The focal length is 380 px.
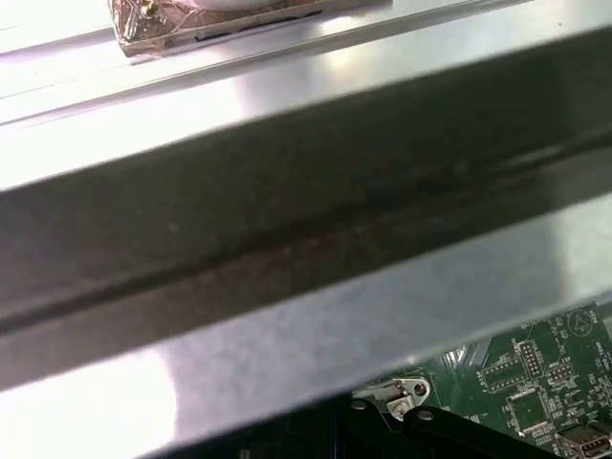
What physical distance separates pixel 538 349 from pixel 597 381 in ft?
0.103

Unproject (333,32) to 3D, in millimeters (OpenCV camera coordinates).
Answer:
(16, -118, 220)

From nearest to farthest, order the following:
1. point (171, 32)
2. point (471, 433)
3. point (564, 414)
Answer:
point (471, 433), point (564, 414), point (171, 32)

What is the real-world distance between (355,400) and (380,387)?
0.056 meters

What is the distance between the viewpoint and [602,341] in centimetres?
18.0

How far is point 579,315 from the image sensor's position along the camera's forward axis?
0.593 feet

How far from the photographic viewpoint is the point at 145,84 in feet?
0.694

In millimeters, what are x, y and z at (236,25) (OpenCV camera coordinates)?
(-39, -117, 211)

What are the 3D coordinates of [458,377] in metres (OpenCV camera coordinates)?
(0.070, 0.066, 0.173)

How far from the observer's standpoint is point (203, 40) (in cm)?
21.3

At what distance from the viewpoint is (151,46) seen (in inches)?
8.13

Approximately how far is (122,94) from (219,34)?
6.4 cm

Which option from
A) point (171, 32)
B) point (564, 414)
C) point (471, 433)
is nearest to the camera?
point (471, 433)

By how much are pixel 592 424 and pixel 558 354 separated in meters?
0.033

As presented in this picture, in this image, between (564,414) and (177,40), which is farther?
(177,40)

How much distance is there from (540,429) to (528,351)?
0.035 meters

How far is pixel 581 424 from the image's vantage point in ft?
0.569

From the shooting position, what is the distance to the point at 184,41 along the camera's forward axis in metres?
0.210

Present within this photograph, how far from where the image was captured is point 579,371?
177 millimetres

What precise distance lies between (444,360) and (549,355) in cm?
5.2

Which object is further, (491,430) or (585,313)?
(585,313)

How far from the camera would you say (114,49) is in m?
0.211

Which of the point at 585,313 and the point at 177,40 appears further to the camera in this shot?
the point at 177,40
